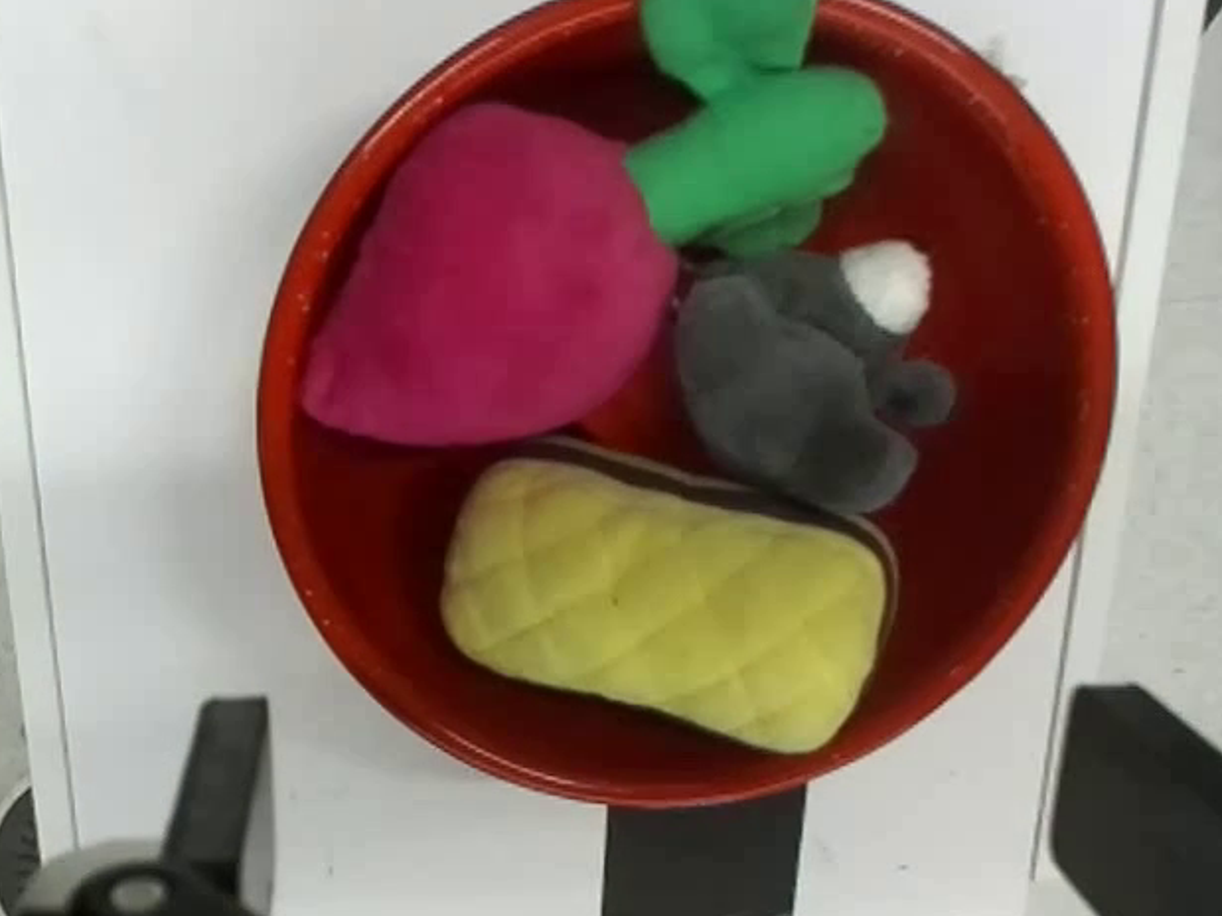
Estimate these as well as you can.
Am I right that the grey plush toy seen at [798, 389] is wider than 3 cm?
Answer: yes
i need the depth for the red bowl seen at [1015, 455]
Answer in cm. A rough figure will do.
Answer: Maybe 28 cm.
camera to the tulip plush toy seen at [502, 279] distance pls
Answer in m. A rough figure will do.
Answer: I'd say 0.25 m.
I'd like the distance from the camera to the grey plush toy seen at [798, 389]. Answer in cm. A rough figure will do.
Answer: Its depth is about 27 cm.
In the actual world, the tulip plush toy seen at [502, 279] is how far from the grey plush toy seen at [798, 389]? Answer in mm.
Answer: roughly 60 mm
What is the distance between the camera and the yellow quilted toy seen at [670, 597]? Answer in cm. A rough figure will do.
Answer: Estimated at 27 cm.
